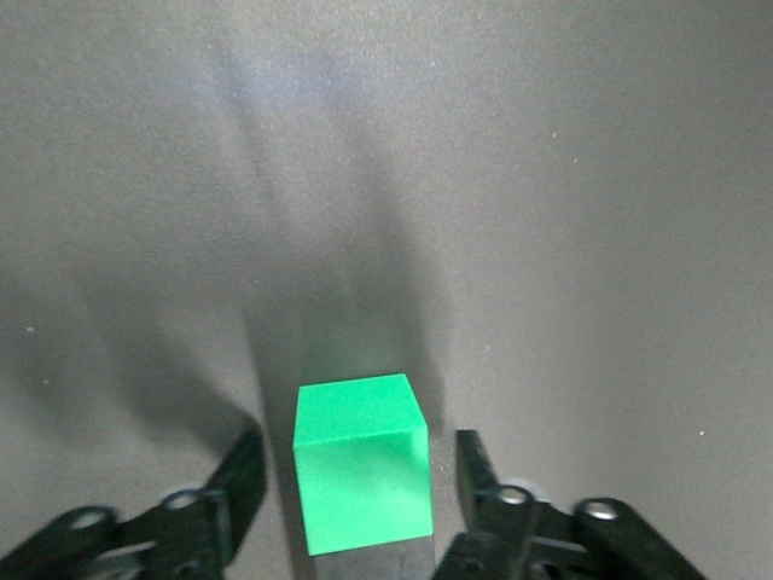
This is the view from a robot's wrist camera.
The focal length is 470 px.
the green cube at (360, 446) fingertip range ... 4.7 cm
